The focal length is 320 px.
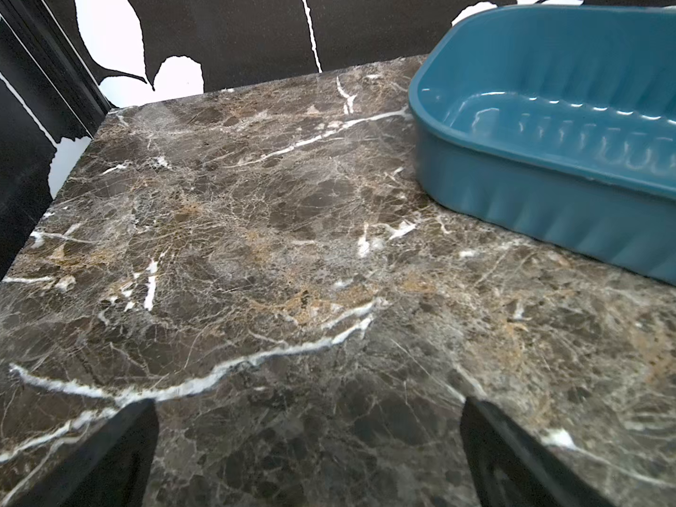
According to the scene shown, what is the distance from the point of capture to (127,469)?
0.266 ft

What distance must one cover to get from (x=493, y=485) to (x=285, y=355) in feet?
0.363

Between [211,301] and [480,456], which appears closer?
[480,456]

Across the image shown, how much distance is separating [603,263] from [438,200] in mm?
95

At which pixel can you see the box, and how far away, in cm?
(601, 156), 24.2 cm

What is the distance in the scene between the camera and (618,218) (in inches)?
6.36

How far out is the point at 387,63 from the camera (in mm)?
349

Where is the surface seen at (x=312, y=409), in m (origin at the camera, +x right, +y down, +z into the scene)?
(-0.014, 0.072, 0.161)

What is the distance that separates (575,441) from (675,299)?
95 mm

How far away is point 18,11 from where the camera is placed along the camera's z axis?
285 mm

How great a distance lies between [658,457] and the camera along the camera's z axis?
14.5 cm

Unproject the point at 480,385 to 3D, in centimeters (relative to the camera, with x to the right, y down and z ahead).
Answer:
(6.7, 5.9, 16.3)

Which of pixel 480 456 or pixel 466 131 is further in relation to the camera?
pixel 466 131

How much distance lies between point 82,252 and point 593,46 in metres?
0.406

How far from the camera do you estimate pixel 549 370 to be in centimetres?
16.5

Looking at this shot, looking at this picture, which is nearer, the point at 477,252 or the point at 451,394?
the point at 451,394

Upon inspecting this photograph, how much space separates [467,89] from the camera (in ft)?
0.904

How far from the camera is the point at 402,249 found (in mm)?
211
